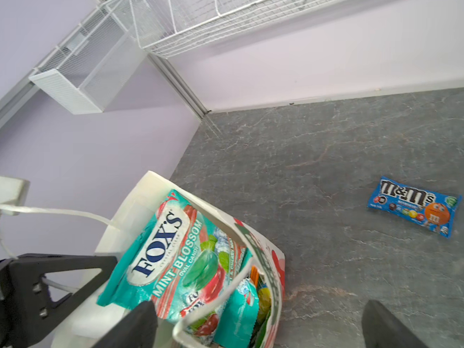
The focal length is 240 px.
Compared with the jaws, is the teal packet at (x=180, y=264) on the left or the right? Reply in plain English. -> The teal packet at (x=180, y=264) is positioned to the gripper's left.
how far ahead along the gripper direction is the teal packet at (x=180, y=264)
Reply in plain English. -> The remaining forward travel before the fingers are even with the teal packet at (x=180, y=264) is 14.2 cm.
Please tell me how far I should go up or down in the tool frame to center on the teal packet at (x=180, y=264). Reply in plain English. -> The up/down offset of the teal packet at (x=180, y=264) from the tool axis, in gripper coordinates, is 11.9 cm down.
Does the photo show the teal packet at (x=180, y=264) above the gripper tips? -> Yes.
